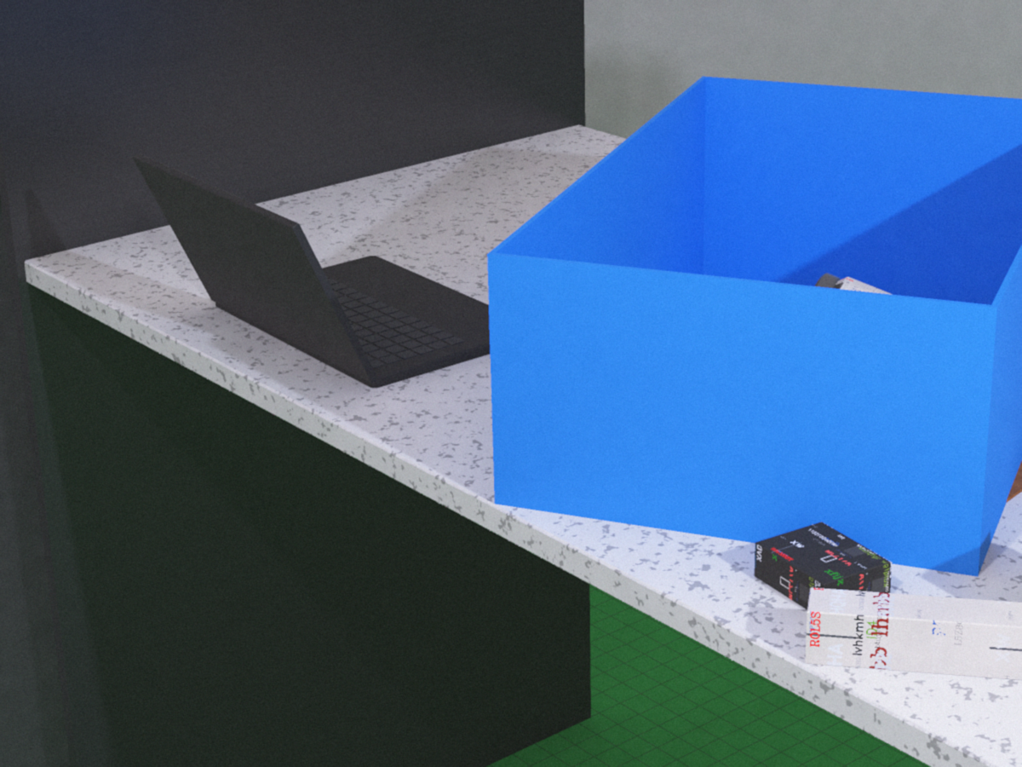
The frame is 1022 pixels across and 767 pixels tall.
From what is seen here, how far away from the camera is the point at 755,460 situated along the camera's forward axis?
5.296 ft

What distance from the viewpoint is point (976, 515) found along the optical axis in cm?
156.2

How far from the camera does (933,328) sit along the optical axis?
1520 millimetres

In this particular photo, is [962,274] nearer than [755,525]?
No

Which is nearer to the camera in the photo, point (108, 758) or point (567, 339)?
point (567, 339)

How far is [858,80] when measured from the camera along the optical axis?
4205mm

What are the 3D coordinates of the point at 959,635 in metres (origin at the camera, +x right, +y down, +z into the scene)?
(0.312, 0.175, 1.433)

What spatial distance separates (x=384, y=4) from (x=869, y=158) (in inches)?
28.47

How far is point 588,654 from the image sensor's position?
313.1 cm

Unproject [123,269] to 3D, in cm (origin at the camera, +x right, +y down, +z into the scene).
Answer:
(-43.2, -12.7, 229.5)

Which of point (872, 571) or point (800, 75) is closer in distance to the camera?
point (872, 571)

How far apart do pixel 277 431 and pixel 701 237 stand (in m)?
0.696

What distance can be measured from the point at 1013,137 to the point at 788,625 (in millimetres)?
740

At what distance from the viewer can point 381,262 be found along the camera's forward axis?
2.259 meters

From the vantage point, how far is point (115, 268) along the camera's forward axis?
7.539ft

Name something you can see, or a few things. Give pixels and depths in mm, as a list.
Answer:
- laptop [298, 296]: 1951 mm

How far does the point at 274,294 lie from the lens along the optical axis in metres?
2.001

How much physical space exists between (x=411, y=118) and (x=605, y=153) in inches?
10.17
